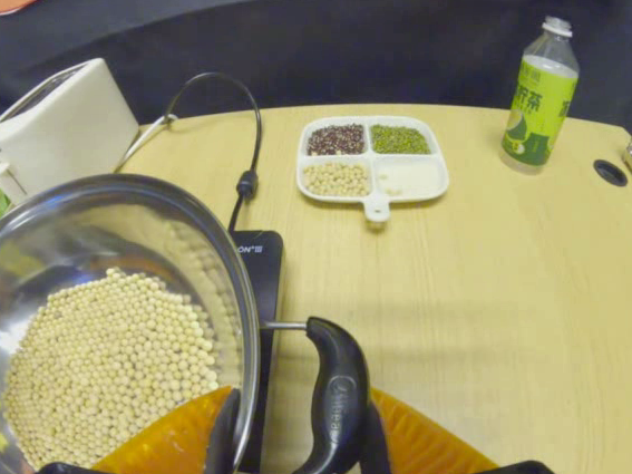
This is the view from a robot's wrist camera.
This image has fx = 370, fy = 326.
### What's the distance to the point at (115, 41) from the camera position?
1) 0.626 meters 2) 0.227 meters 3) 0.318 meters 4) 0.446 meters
4) 0.446 meters

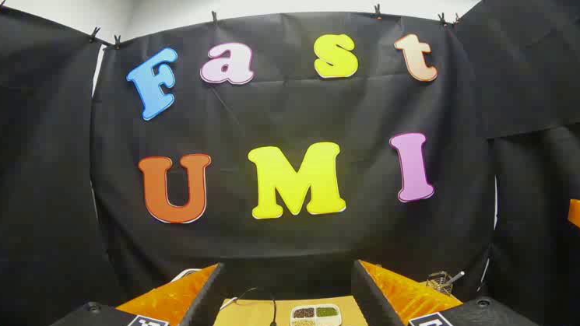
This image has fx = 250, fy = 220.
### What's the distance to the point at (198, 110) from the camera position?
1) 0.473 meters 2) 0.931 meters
2) 0.931 meters

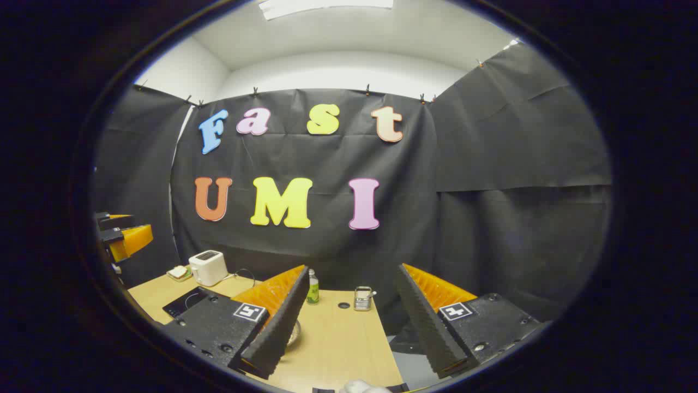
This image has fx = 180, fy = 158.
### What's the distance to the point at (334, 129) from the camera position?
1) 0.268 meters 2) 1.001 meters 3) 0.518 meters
2) 1.001 meters

